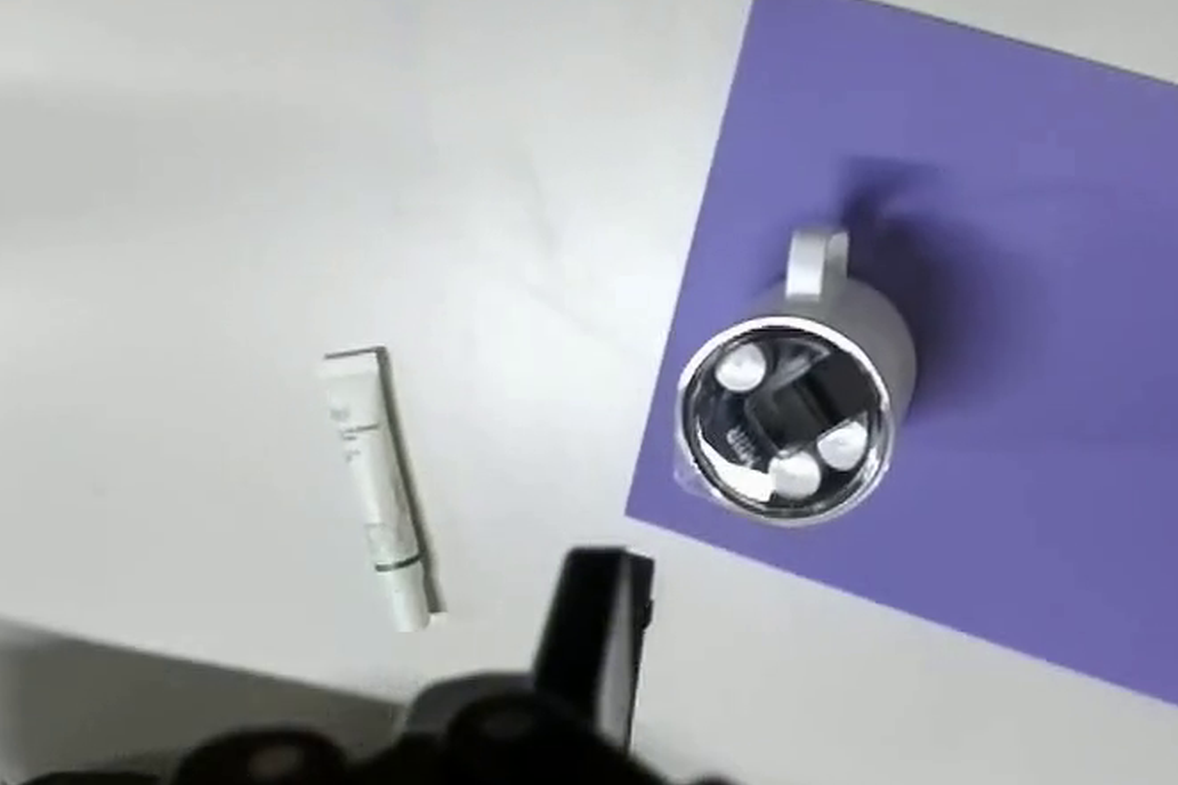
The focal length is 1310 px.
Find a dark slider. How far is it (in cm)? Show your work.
Location: (810, 403)
Opposite edges: (756, 430), (862, 368)
Apparent size = √((862 - 756)² + (430 - 368)²) = 123 px
Physical size ≈ 4.9 cm
Depth = focal length · physical size / apparent size = 1310 · 4.9 / 123 = 52.2 cm
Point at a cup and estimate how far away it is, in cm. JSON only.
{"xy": [881, 335], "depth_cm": 52.1}
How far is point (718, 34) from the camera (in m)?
0.561
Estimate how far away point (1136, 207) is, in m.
0.545
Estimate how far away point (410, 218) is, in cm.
61.8
